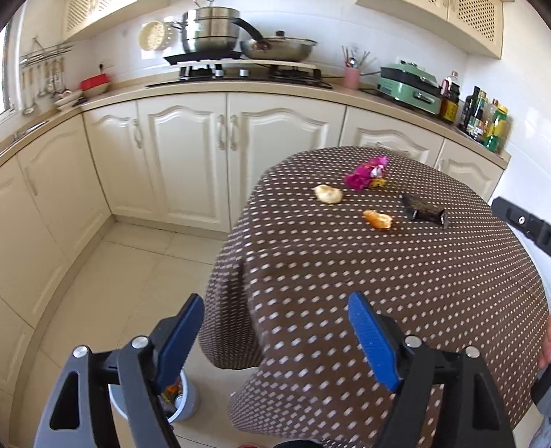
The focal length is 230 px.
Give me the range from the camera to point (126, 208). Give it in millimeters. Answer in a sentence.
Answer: In this image, the depth of point (126, 208) is roughly 1120 mm.
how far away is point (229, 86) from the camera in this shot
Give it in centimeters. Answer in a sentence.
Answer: The camera sees point (229, 86) at a depth of 66.7 cm.
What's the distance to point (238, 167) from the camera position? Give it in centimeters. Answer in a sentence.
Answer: The distance between the lens and point (238, 167) is 88.4 cm.
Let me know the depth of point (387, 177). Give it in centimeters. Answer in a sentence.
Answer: In this image, the depth of point (387, 177) is roughly 36.6 cm.
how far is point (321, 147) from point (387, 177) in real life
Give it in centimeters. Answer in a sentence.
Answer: Going straight from point (387, 177) to point (321, 147) covers 45.8 cm.
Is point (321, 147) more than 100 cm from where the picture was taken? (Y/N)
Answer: N
